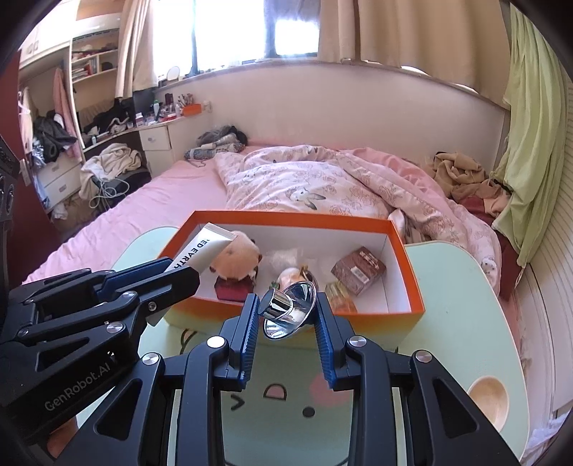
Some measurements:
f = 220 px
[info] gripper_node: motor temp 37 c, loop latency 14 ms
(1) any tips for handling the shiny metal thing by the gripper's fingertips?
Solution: hold it gently but firmly, since its smooth surface could slip or get scratched.
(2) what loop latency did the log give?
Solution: 14 ms
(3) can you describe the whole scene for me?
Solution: a black gripper is reaching over a pale green table in a bedroom, with a shiny metal item between its fingers. on the table there's an orange-rimmed box with a white inside, holding a few assorted items. behind it are a bed with pink bedding, some curtains and a cluttered desk and shelves.
(4) I'd like to know which is nearer the camera: the pale green worktop at column 447, row 286 or the spot at pixel column 111, row 288.
Solution: the spot at pixel column 111, row 288
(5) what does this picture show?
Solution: a black robotic gripper with a shiny metal object at its fingertips, in front of an open box of items on a table in a bedroom.
(6) Range to the spot at pixel column 306, row 86?
Solution: around 102.5 cm
(7) Need the farther of the spot at pixel column 158, row 144 and the shiny metal funnel-shaped cup at column 288, row 310 from the camera.
Solution: the spot at pixel column 158, row 144
